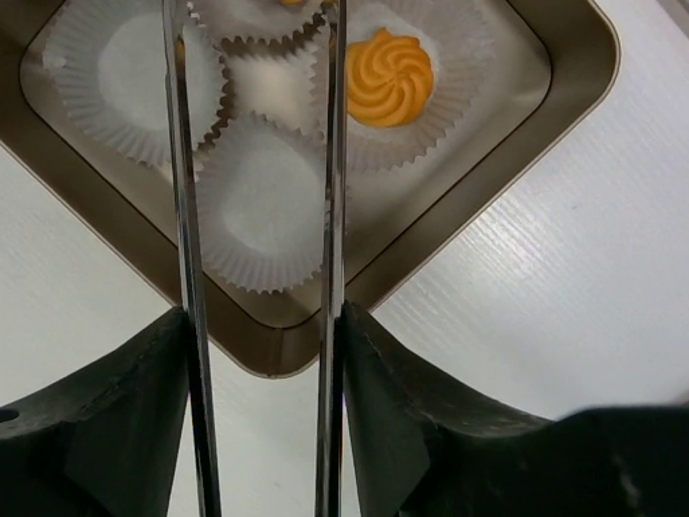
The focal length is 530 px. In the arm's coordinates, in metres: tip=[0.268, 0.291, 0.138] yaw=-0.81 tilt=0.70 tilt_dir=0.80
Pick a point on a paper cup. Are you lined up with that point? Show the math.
Paper cup: at (134, 69)
Going straight down, the gripper lands at: (282, 250)
Error right in the image ≈ -0.065 m
Error up in the image ≈ 0.083 m
Image right, in the arm's axes = (cos(yaw), sin(yaw)) = (cos(-0.81), sin(-0.81)) = (0.689, -0.724)
Image up, in the arm's axes = (-sin(yaw), cos(yaw)) = (0.724, 0.689)
Move = error right · image right + error up · image up = -0.065 · (0.689, -0.724) + 0.083 · (0.724, 0.689) = (0.015, 0.104) m
New position = tip + move = (0.268, 0.291) + (0.015, 0.104) = (0.283, 0.395) m
Distance to move = √(0.015² + 0.104²) = 0.105 m
Lined up (within 0.02 m)? 0.105 ≥ 0.02, so no
